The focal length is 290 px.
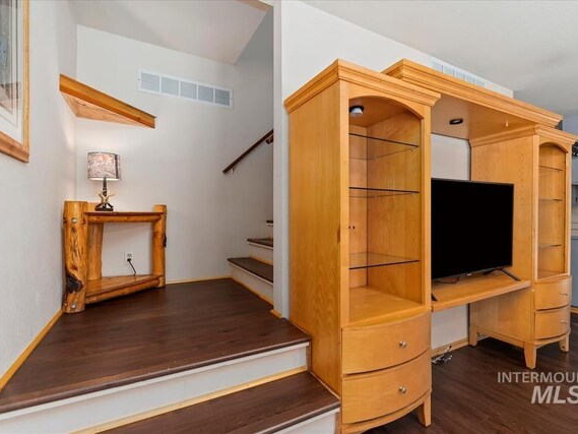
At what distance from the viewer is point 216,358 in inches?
58.7

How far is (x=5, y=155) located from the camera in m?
1.35

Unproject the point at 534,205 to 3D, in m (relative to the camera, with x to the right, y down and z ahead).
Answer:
(2.16, -0.10, 2.46)

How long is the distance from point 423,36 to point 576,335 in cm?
353

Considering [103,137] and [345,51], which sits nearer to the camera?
[345,51]

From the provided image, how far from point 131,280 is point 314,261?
1.98 metres

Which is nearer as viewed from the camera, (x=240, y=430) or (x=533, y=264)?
(x=240, y=430)

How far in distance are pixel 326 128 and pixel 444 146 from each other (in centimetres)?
178

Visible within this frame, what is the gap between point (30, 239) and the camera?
64.8 inches

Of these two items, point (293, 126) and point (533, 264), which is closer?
point (293, 126)

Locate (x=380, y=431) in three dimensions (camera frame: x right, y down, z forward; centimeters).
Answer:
(56, 132, 175)

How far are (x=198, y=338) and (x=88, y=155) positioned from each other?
6.50 ft

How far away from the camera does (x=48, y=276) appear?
1.92m

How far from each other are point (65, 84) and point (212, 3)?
1.35m

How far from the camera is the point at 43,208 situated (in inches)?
72.5

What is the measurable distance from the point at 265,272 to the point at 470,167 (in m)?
2.35

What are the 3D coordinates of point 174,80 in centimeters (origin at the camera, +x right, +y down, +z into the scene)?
(-126, -150, 322)

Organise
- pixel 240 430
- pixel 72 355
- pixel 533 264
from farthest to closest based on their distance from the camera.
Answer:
pixel 533 264 → pixel 72 355 → pixel 240 430

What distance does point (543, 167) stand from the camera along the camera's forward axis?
2.82 metres

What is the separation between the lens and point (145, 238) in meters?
3.06

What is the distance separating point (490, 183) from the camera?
241 centimetres

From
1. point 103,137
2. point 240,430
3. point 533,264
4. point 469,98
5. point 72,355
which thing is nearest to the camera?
point 240,430

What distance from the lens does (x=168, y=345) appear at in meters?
1.64
